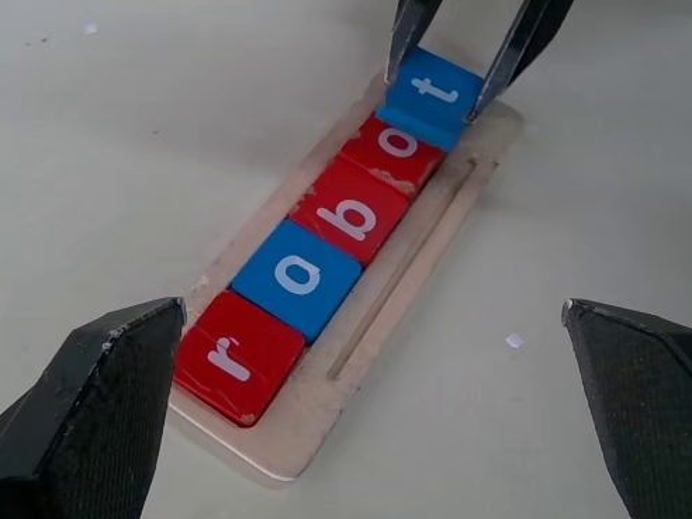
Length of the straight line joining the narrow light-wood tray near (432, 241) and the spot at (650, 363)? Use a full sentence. Measured in 3D, the distance from the narrow light-wood tray near (432, 241) to the spot at (650, 363) is 112 mm.
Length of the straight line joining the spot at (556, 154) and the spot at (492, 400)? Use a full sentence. Measured in 3D, the distance from the spot at (556, 154) to the spot at (492, 400) is 101 mm.
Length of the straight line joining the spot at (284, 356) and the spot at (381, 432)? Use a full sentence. Measured in 3D, the distance from the spot at (284, 356) to the spot at (381, 432) is 35 mm.
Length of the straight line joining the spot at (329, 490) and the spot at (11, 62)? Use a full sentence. Measured in 3D, the distance from the spot at (329, 490) to the spot at (11, 62) is 191 mm.
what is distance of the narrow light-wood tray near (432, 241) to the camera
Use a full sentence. Measured from the camera, the narrow light-wood tray near (432, 241) is 187 mm away.
